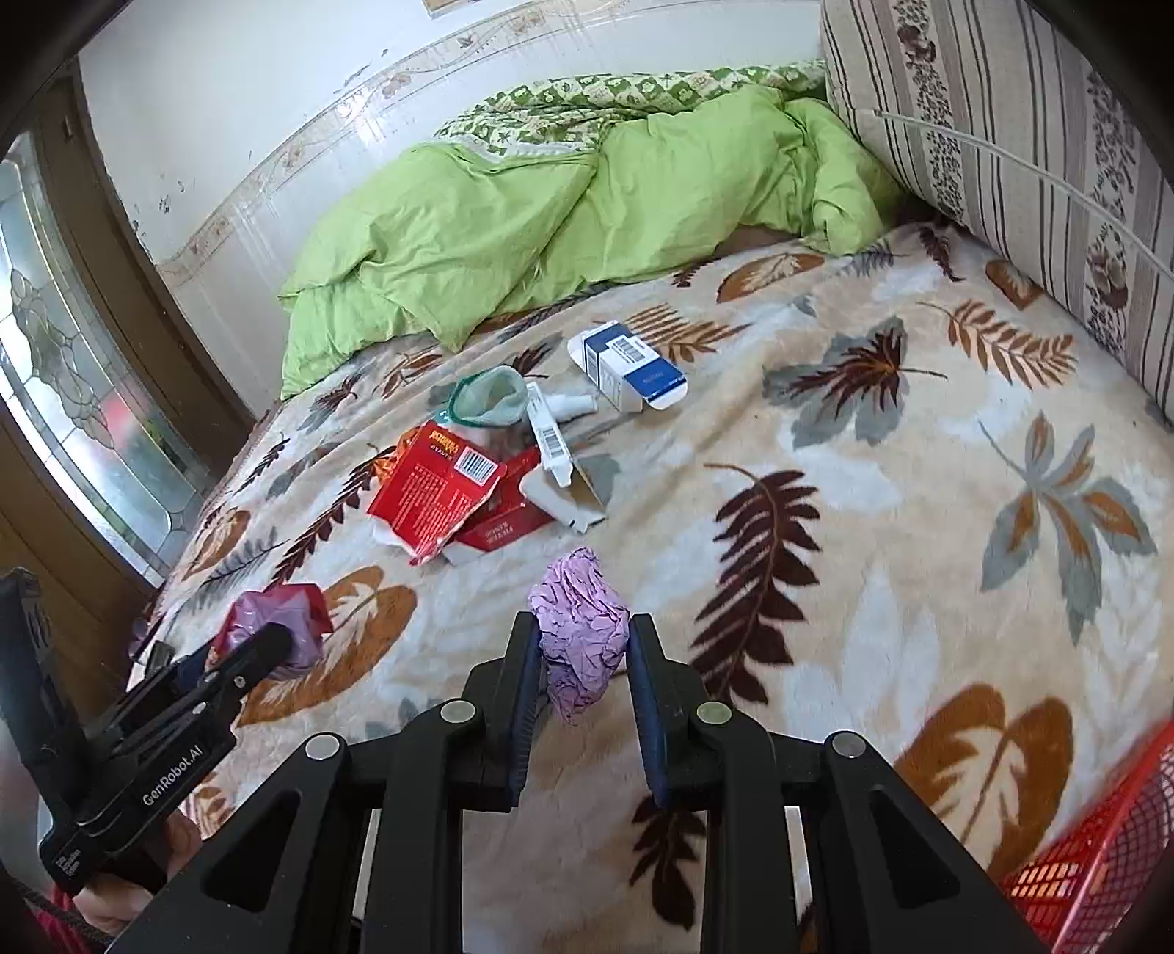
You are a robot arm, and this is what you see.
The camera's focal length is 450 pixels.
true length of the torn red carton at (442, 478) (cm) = 9
